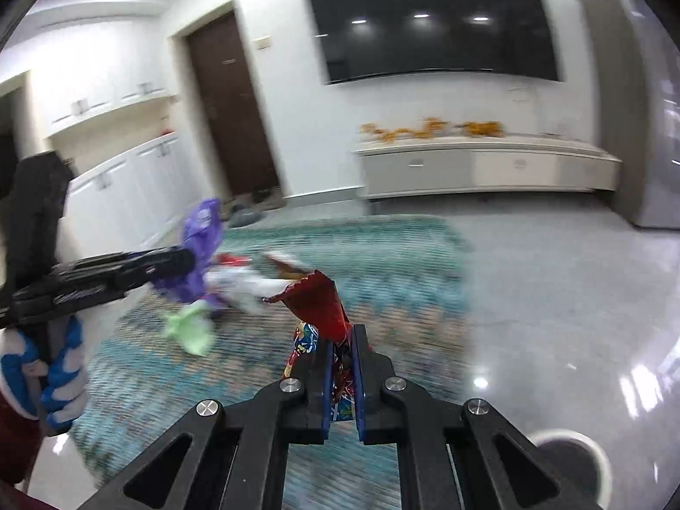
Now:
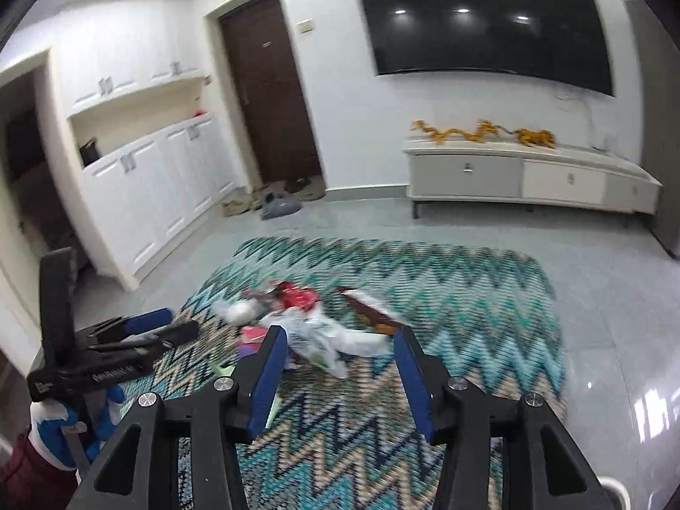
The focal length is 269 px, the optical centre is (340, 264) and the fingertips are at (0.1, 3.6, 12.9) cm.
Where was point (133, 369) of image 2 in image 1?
[104, 288]
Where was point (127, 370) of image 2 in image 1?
[96, 290]
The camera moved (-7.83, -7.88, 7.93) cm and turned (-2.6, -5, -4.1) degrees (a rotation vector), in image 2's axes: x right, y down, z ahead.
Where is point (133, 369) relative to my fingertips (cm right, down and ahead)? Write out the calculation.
Match in image 1: (104, 288)
Lens distortion: too large to triangulate
Depth ≈ 13.5 cm
Right of the camera ≈ -14.4 cm
Down from the camera ≈ 7.3 cm
Offset = (right, down, depth) - fingertips = (-14.4, 7.3, 13.5) - (0.1, 3.6, 12.9) = (-14.5, 3.7, 0.6) cm
Is that point where the fingertips would close? no
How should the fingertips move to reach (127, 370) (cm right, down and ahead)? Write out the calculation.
Match in image 1: (96, 290)
Lens distortion: too large to triangulate
Depth ≈ 13.2 cm
Right of the camera ≈ -14.8 cm
Down from the camera ≈ 7.4 cm
Offset = (right, down, depth) - fingertips = (-14.8, 7.4, 13.2) - (0.1, 3.6, 12.9) = (-14.9, 3.8, 0.3) cm
Is that point where the fingertips would close? no
